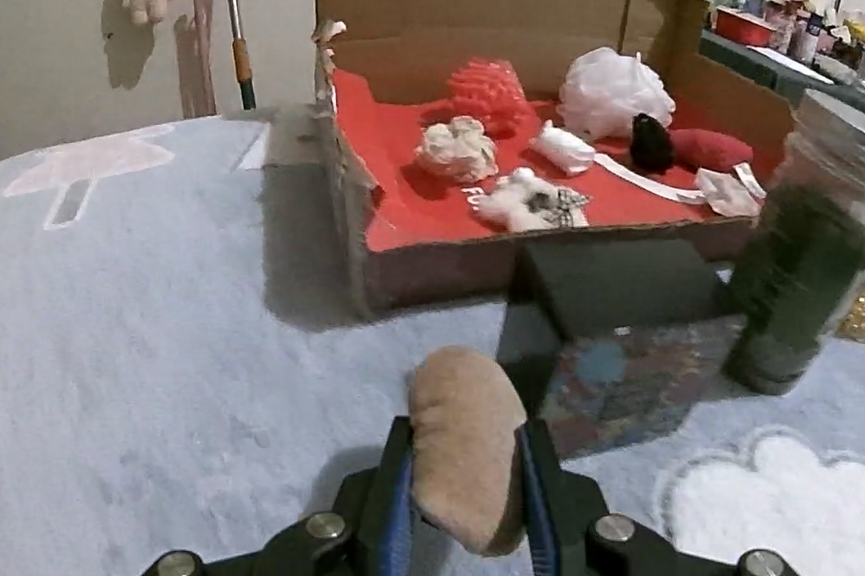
For the tan pouch seen at (x=467, y=447), the width is 22 mm.
The direct distance between the tan pouch seen at (x=467, y=447) and the tabletop seen at (x=99, y=378) works out to 167 mm.
Of the tabletop seen at (x=99, y=378) and the cardboard box seen at (x=508, y=2), the one with the larger depth is the cardboard box.
